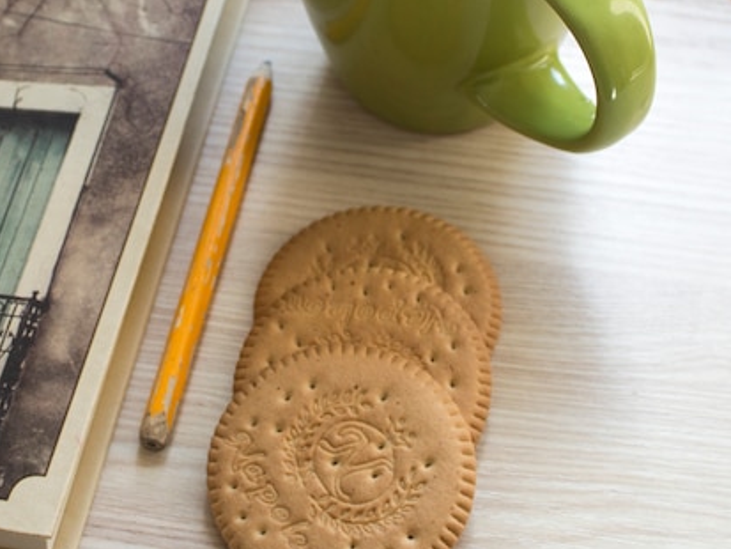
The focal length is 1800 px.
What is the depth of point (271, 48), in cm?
48.3
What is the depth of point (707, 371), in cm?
41.9
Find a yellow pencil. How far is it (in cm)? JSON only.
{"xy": [207, 261], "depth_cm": 43.5}
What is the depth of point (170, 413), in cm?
41.7
